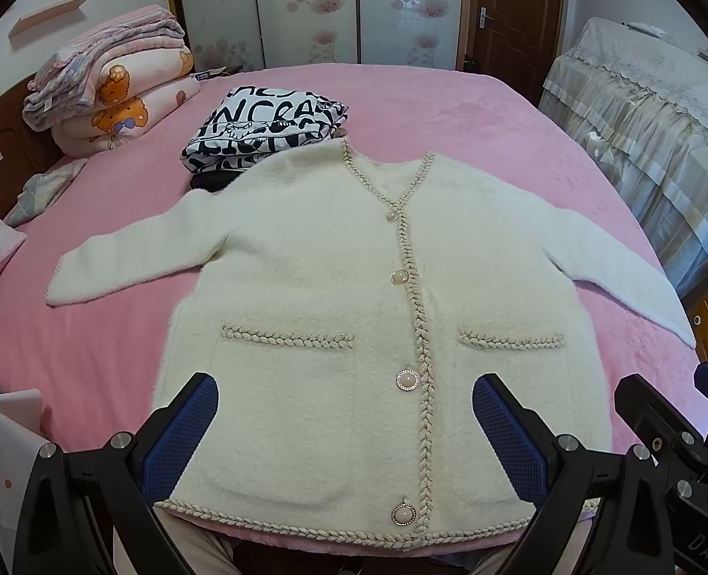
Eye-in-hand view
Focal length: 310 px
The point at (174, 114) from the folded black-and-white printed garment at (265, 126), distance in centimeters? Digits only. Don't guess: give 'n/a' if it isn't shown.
81.2
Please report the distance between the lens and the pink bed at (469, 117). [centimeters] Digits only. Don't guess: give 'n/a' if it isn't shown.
76.6
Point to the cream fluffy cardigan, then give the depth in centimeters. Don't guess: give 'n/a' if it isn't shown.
(334, 271), 38.0 cm
